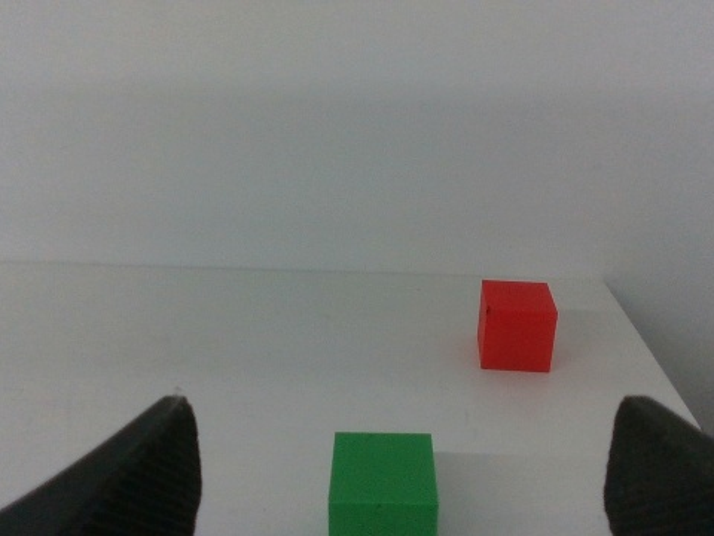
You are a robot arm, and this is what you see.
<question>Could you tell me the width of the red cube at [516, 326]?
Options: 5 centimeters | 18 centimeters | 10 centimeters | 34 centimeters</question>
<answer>5 centimeters</answer>
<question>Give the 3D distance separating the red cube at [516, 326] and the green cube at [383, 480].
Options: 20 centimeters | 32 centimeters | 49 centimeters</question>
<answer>20 centimeters</answer>
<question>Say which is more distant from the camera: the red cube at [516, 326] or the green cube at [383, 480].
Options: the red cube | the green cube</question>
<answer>the red cube</answer>
